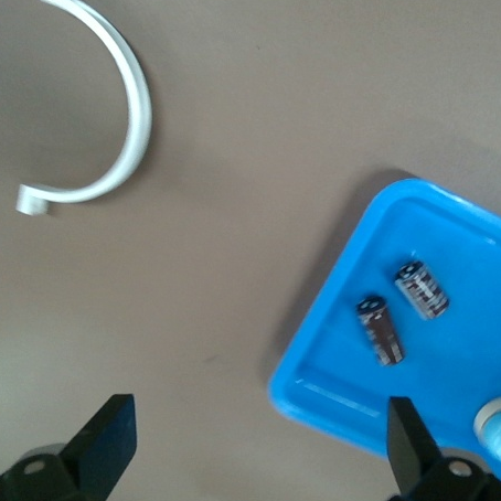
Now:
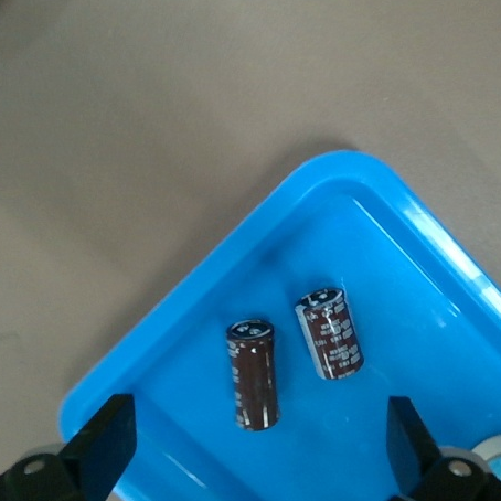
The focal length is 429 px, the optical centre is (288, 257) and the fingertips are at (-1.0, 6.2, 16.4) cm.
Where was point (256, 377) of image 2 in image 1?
[386, 332]
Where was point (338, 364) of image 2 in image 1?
[433, 308]
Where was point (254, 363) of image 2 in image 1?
[382, 324]
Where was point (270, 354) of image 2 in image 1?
[388, 315]
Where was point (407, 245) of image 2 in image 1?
[453, 219]
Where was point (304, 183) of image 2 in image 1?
[379, 209]
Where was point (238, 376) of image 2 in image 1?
[374, 335]
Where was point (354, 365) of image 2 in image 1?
[444, 305]
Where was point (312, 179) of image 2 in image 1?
[383, 204]
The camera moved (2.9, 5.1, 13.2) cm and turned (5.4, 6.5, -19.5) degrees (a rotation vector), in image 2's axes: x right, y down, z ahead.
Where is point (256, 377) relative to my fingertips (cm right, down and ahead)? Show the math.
Match in image 1: (386, 332)
Lens distortion: small
With the camera's turn undone = (386, 332) rotated by (-5.4, -6.5, 19.5) degrees = (301, 393)
Parallax in x = 301 - 256 = 45 px
Pixels from centre = 301 - 288 = 13 px
Depth = (focal length * move right - pixels from centre * move ahead) / parallax = (429 * 2.9 - 13 * 13.2) / 45 = (1244.1 - 171.6) / 45 = 1072.5 / 45 = 23.8 cm
Right of the camera = (x - centre x) * depth / focal length = (256 - 288) * 23.8 / 429 = -1.8 cm
Down from the camera = (y - centre y) * depth / focal length = (377 - 257) * 23.8 / 429 = 6.7 cm
From the fingertips = (right, down, depth) - fingertips = (-1.8, 6.7, 23.8) - (-1.0, 6.2, 16.4) = (-0.8, 0.5, 7.4) cm
Is that point where the fingertips would close? no
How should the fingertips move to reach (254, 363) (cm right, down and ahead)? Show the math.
Match in image 1: (382, 324)
Lens distortion: small
With the camera's turn undone = (382, 324) rotated by (-5.4, -6.5, 19.5) degrees = (300, 384)
Parallax in x = 300 - 254 = 46 px
Pixels from centre = 300 - 288 = 12 px
Depth = (focal length * move right - pixels from centre * move ahead) / parallax = (429 * 2.9 - 12 * 13.2) / 46 = (1244.1 - 158.4) / 46 = 1085.7 / 46 = 23.6 cm
Right of the camera = (x - centre x) * depth / focal length = (254 - 288) * 23.6 / 429 = -1.9 cm
Down from the camera = (y - centre y) * depth / focal length = (363 - 257) * 23.6 / 429 = 5.8 cm
From the fingertips = (right, down, depth) - fingertips = (-1.9, 5.8, 23.6) - (-1.0, 6.2, 16.4) = (-0.9, -0.4, 7.2) cm
Is that point where the fingertips would close? no
